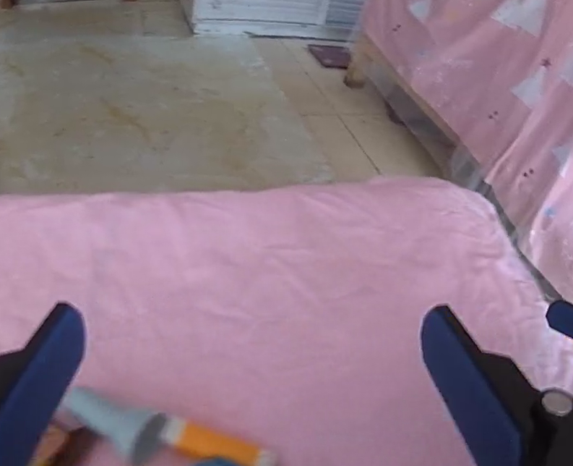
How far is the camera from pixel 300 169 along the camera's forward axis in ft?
5.237

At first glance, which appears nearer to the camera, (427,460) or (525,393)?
(525,393)

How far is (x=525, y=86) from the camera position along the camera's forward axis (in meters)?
1.242

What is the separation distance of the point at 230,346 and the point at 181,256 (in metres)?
0.072

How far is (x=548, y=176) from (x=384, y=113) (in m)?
0.976

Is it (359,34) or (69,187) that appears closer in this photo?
(69,187)

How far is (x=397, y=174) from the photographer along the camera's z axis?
1.698 m

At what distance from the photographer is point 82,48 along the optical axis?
6.213 feet

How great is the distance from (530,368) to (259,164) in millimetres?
1363

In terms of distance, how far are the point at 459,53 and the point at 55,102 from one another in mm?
1584

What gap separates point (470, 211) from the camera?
38.3cm

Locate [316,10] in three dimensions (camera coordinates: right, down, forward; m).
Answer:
(0.192, -1.268, 2.337)

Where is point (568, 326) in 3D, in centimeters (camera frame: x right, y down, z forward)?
(16.0, 5.6, 21.3)

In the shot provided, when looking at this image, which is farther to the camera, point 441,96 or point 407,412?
point 441,96

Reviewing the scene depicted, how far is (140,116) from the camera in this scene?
1625mm

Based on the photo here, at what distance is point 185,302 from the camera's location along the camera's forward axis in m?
0.269

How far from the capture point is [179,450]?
20.2 cm
